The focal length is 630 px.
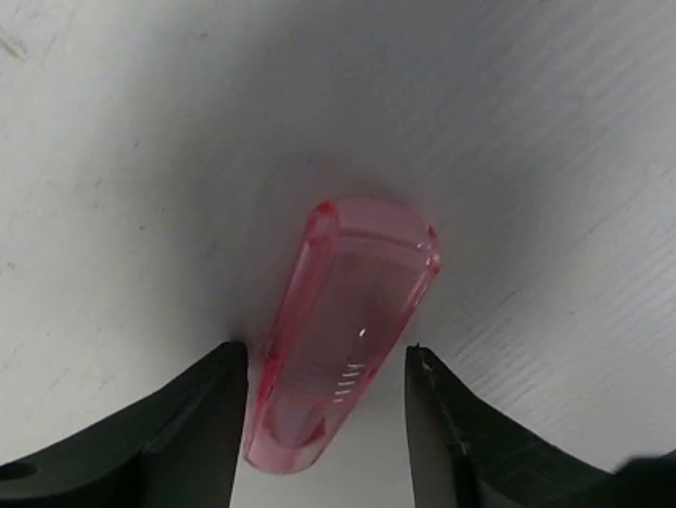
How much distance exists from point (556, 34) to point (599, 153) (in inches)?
1.04

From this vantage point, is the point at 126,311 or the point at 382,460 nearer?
the point at 126,311

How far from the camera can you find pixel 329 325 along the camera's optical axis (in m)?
0.13

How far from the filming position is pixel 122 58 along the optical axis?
10.4cm

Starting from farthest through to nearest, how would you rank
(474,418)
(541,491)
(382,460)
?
1. (382,460)
2. (474,418)
3. (541,491)

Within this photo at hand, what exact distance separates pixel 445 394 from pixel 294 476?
92 mm

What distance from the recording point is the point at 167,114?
11.1cm

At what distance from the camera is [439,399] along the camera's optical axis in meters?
0.10

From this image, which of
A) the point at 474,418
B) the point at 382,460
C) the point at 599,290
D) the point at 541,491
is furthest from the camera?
the point at 382,460

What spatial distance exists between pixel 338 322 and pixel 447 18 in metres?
0.06

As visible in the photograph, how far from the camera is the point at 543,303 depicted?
14.5cm

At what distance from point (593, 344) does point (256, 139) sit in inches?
3.86

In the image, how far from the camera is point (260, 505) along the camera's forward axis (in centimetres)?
19.3

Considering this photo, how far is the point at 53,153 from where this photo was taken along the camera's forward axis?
114 mm

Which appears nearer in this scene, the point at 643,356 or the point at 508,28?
the point at 508,28

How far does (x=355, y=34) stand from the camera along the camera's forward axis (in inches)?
4.10

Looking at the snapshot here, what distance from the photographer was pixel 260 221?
0.13m

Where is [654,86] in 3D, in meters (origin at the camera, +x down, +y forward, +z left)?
(-0.030, 0.113, -0.056)

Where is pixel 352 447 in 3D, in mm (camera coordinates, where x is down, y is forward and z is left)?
(55, 176, -4)

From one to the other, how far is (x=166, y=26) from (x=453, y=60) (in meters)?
0.05

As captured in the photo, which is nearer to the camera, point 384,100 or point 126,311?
point 384,100

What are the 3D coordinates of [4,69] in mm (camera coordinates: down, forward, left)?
(-30, 104, 54)

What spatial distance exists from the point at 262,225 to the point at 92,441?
2.14 inches
